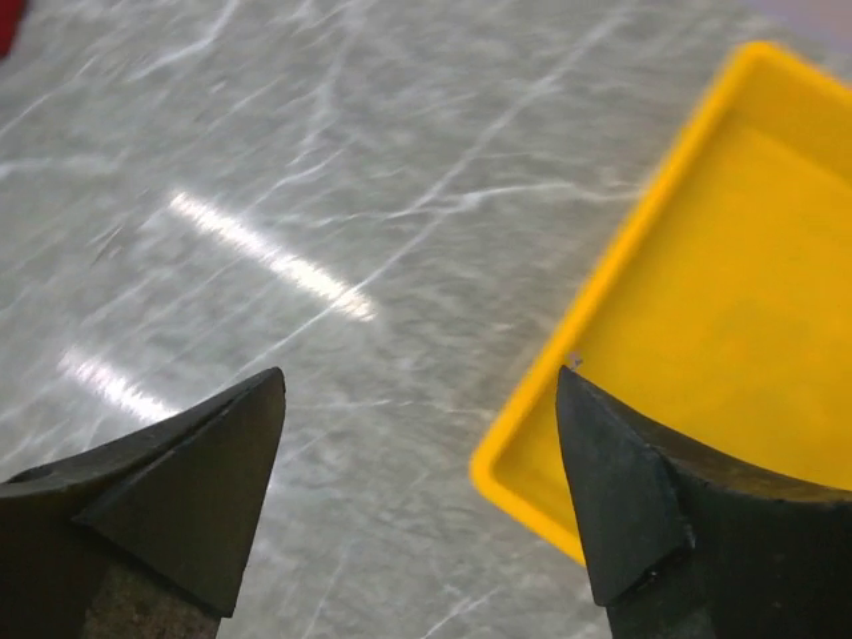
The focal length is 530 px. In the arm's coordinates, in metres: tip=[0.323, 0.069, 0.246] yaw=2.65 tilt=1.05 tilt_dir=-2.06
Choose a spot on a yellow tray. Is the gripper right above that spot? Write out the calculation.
Yellow tray: at (711, 318)
Going straight down, the gripper lands at: (434, 399)
Error right in the picture ≈ 0.212 m
Error up in the picture ≈ 0.060 m
Picture right, in the arm's axes = (cos(yaw), sin(yaw)) = (cos(2.65), sin(2.65)) = (-0.882, 0.472)
Picture up, in the arm's axes = (-sin(yaw), cos(yaw)) = (-0.472, -0.882)
Move = error right × picture right + error up × picture up = 0.212 × (-0.882, 0.472) + 0.060 × (-0.472, -0.882) = (-0.215, 0.047) m
Goal = tip + move = (0.323, 0.069) + (-0.215, 0.047) = (0.108, 0.116) m
Length of the move = √((-0.215)² + 0.047²) = 0.220 m
Lined up (within 0.02 m)? 0.220 ≥ 0.02, so no
